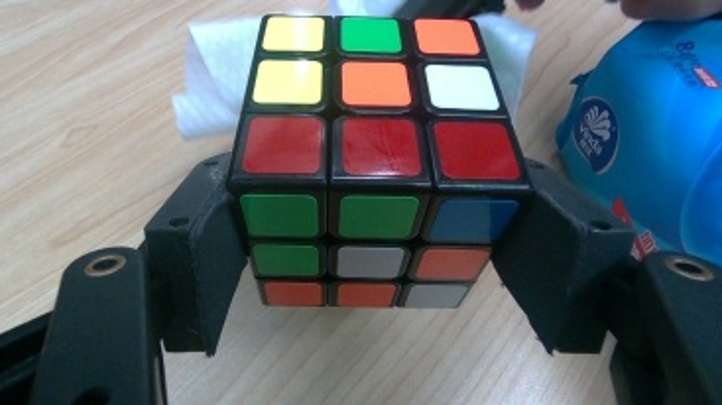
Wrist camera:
Please check if the cube at (374, 160)'s width goes beyond 110mm. No.
distance from the pack at (667, 160) to the white tissue at (207, 71)? Roughly is fine. 157mm.
The cube at (374, 160) or the white tissue at (207, 71), which one's closer? The cube.
